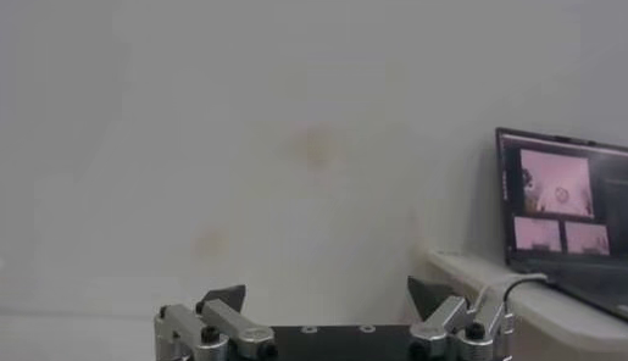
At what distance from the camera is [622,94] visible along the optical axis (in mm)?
861

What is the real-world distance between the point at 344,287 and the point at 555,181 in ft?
1.482

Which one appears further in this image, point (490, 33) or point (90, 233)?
point (490, 33)

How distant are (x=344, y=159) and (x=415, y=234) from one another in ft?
0.659

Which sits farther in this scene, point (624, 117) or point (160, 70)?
point (624, 117)

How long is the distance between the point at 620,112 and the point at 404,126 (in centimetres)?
50.7

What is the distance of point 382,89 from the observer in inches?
28.58

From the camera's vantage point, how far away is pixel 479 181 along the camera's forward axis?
78.8 cm

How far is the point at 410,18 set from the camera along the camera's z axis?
28.78 inches

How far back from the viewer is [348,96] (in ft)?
2.336

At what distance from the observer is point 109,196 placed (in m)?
0.649

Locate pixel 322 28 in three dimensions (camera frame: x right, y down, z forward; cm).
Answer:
(1.4, -25.8, 69.5)

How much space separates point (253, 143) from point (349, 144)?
170 mm

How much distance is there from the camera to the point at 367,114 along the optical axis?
0.722m

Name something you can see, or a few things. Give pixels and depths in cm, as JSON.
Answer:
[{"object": "laptop", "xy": [576, 216], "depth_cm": 75.5}]

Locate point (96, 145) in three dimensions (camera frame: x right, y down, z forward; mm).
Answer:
(-350, -56, 644)

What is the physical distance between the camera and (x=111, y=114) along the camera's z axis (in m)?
0.645
